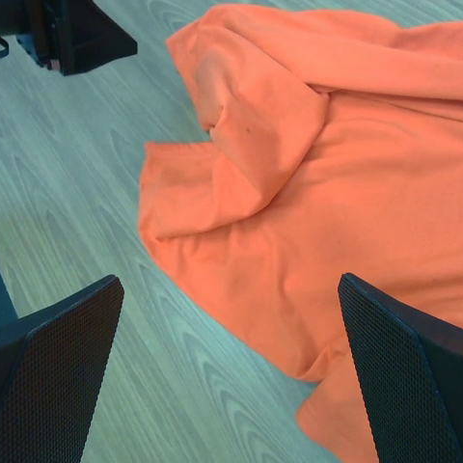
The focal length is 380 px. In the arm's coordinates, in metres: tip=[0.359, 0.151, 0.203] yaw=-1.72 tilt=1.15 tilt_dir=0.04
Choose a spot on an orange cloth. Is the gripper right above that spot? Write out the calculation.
Orange cloth: at (376, 151)
Spot straight below the gripper: (325, 306)
Offset right in the image ≈ 0.053 m
Offset up in the image ≈ 0.127 m
Image right, in the arm's axes = (cos(yaw), sin(yaw)) = (cos(-1.72), sin(-1.72)) = (-0.149, -0.989)
Image up, in the arm's axes = (-sin(yaw), cos(yaw)) = (0.989, -0.149)
Move = offset right × image right + offset up × image up = 0.053 × (-0.149, -0.989) + 0.127 × (0.989, -0.149) = (0.118, -0.071) m
Goal = tip + move = (0.359, 0.151) + (0.118, -0.071) = (0.477, 0.080) m
Length of the move = √(0.118² + (-0.071)²) = 0.138 m
Lined up (within 0.02 m)? 0.138 ≥ 0.02, so no
